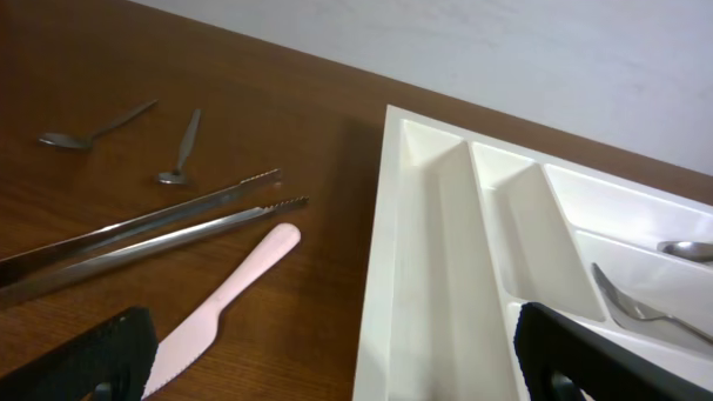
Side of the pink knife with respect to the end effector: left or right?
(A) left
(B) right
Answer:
A
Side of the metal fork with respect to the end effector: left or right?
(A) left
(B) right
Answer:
B
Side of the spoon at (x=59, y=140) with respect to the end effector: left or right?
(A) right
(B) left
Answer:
B
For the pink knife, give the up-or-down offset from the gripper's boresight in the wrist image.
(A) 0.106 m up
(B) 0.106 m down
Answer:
B
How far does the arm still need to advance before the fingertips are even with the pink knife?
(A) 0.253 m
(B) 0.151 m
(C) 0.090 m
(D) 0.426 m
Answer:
C
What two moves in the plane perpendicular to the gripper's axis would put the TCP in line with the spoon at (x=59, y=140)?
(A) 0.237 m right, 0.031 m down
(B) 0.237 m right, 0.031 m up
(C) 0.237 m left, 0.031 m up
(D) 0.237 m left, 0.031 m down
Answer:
D
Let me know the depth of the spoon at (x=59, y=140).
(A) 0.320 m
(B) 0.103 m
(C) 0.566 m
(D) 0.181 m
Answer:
A
